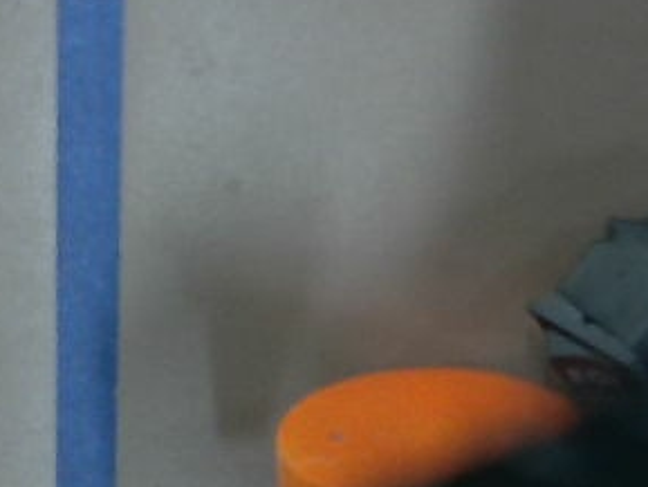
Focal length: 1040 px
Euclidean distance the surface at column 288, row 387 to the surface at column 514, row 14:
7.1 cm
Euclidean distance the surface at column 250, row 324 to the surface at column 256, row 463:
2.5 cm
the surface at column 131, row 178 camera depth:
16.9 cm
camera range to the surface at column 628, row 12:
15.8 cm
